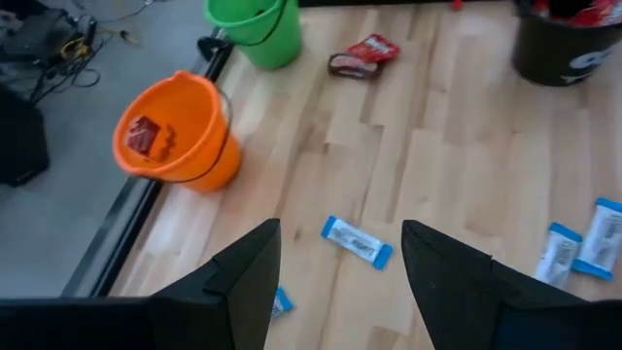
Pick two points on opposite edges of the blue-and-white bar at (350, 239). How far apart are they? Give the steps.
Actual size ≈ 9.5 cm
Edges: (324, 224), (388, 260)
Size in the image = √((388 − 324)² + (260 − 224)²) = 73 px
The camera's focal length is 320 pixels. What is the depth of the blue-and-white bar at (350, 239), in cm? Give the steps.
Distance from the camera = focal length × actual size ÷ size in the image = 320 × 9.5 ÷ 73 = 41.6 cm
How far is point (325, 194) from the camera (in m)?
0.471
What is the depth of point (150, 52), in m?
2.268
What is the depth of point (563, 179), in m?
0.391
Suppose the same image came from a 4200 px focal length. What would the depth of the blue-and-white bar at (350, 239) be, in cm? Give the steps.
Distance from the camera = focal length × actual size ÷ size in the image = 4200 × 9.5 ÷ 73 = 546.6 cm
